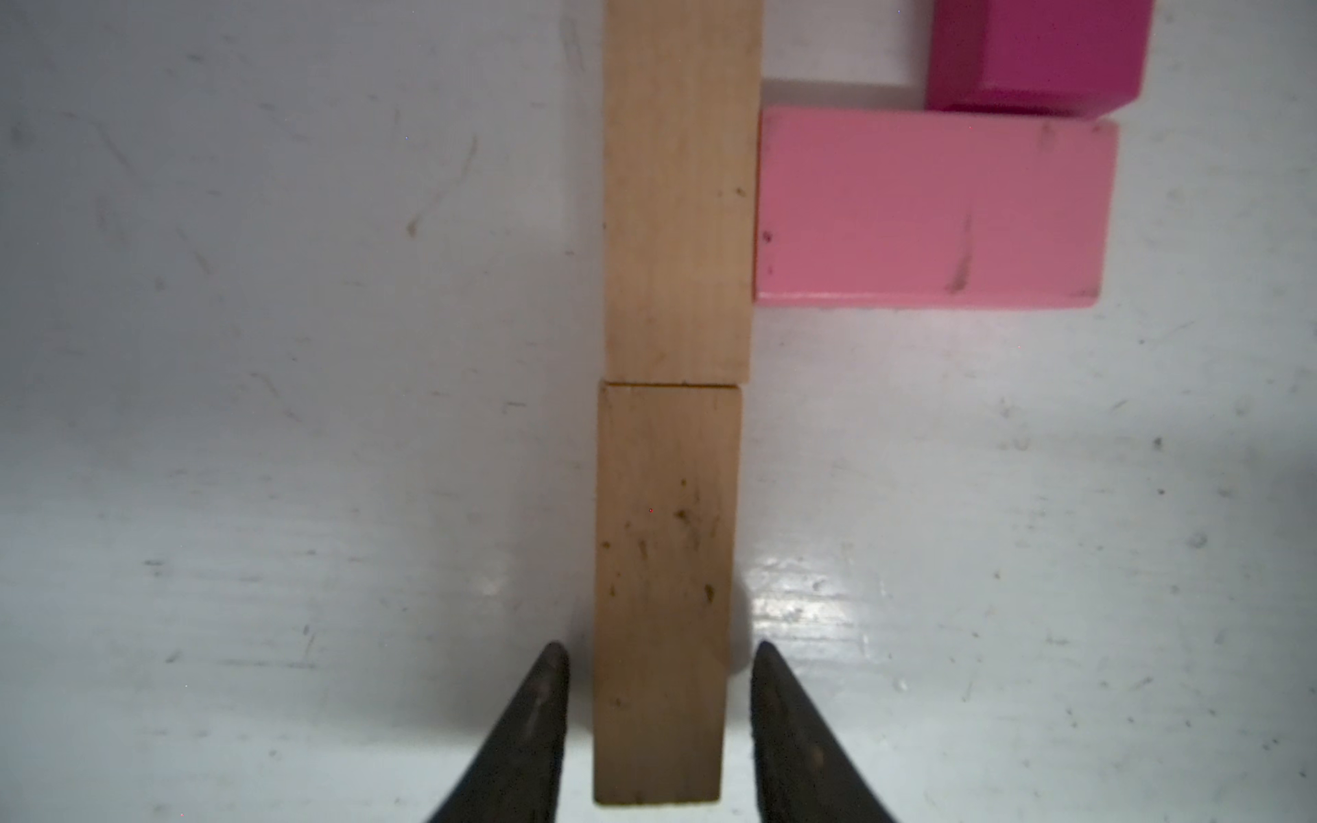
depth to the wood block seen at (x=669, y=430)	7.8 cm
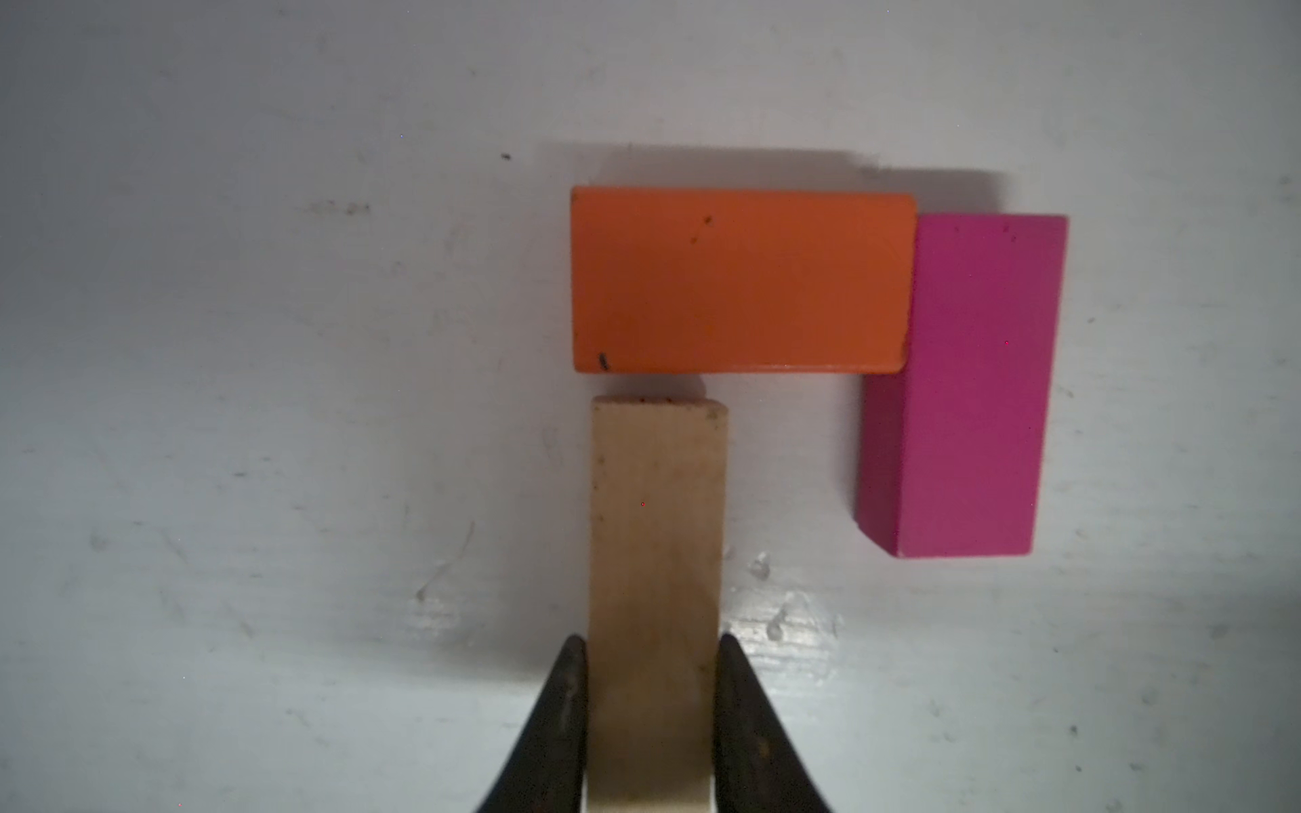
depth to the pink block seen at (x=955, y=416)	8.4 cm
